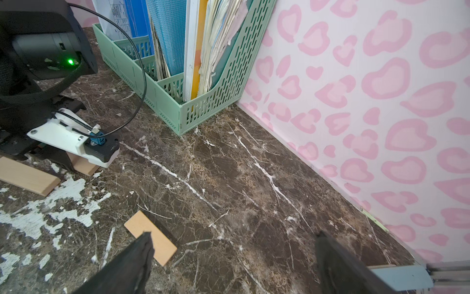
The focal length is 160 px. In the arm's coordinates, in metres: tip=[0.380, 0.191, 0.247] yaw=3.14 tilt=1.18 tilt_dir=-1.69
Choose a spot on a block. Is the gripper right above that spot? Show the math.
Block: at (139, 225)
Going straight down, the gripper lands at: (192, 275)
Gap right in the image ≈ -0.098 m
Gap up in the image ≈ 0.059 m
Image right, in the arm's axes = (cos(yaw), sin(yaw)) = (cos(3.14), sin(3.14)) = (-1.000, 0.002)
Image up, in the arm's axes = (-sin(yaw), cos(yaw)) = (-0.002, -1.000)
Move = gap right × image right + gap up × image up = -0.098 × (-1.000, 0.002) + 0.059 × (-0.002, -1.000) = (0.098, -0.059) m
Goal = tip + move = (0.380, 0.191) + (0.098, -0.059) = (0.478, 0.132) m
Length of the move = √(0.098² + (-0.059)²) = 0.114 m
Lined up (within 0.02 m)? 0.114 ≥ 0.02, so no
